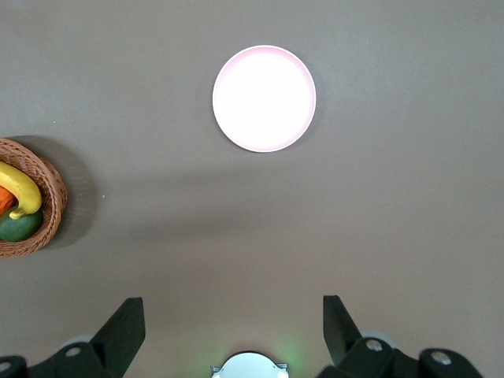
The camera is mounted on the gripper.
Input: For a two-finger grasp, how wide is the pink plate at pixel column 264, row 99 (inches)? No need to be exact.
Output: ~8 inches
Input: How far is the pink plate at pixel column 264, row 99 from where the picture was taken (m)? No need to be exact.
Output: ~0.59 metres
